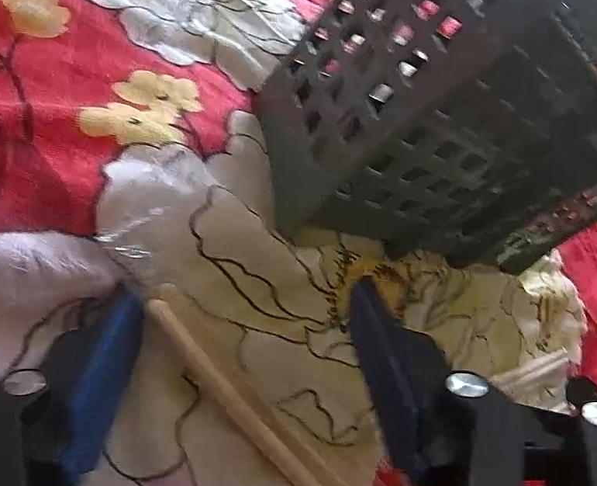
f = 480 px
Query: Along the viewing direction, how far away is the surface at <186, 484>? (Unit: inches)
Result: 3.8 inches
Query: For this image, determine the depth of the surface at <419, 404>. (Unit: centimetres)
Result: 7.8 centimetres
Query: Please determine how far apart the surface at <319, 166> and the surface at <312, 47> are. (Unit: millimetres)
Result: 49 millimetres
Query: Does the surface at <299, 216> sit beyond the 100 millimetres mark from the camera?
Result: Yes
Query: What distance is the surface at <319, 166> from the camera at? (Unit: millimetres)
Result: 146 millimetres
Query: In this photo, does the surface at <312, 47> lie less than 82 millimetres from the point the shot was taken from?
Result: No
